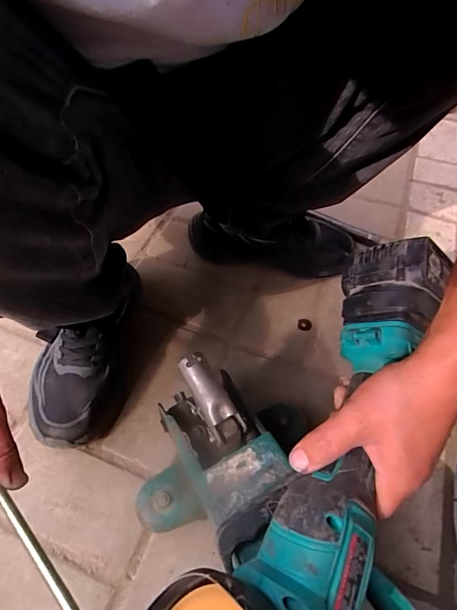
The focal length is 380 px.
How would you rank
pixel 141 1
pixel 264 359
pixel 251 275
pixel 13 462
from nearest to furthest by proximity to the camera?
pixel 141 1, pixel 13 462, pixel 264 359, pixel 251 275

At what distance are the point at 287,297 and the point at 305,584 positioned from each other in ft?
1.317

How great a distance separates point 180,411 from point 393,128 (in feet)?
1.062

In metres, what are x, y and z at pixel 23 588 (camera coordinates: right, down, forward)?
(-0.197, 0.273, 0.367)

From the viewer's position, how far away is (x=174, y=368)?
501 mm

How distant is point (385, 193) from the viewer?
2.300ft

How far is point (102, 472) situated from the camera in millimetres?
425

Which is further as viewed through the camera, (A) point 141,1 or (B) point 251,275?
(B) point 251,275

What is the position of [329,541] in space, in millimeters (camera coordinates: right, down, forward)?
(59, 137, 220)

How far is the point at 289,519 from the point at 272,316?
336 mm

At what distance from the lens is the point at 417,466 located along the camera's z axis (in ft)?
0.795

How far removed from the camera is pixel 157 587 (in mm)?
368

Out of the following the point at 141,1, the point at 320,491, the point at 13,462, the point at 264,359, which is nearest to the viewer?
the point at 141,1

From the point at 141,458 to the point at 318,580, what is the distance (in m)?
0.273

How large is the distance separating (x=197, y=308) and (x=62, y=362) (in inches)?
7.85

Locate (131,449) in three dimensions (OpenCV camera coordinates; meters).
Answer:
(-0.114, 0.168, 0.443)

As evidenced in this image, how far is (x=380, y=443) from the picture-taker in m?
0.245

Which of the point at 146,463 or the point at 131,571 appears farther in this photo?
the point at 146,463

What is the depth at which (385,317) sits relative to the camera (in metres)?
0.302

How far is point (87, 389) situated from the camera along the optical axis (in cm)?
42.9

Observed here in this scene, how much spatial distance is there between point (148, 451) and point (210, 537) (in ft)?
0.372

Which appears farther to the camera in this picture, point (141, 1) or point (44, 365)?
point (44, 365)

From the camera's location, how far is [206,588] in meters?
0.224
